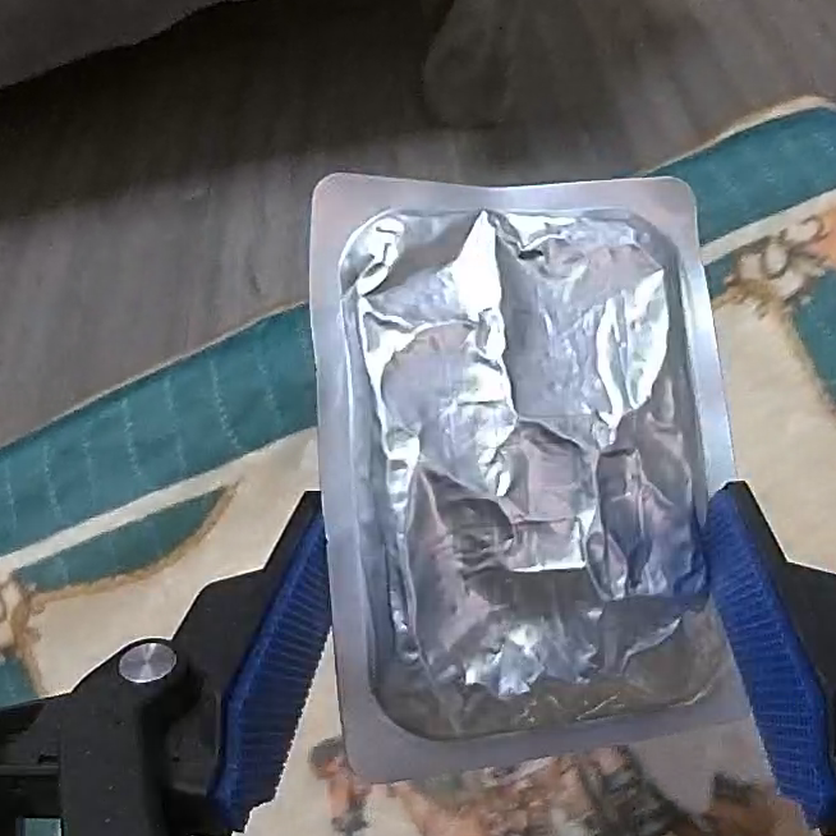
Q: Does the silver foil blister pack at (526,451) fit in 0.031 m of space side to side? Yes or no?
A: no
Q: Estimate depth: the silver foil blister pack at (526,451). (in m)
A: Roughly 0.113 m.
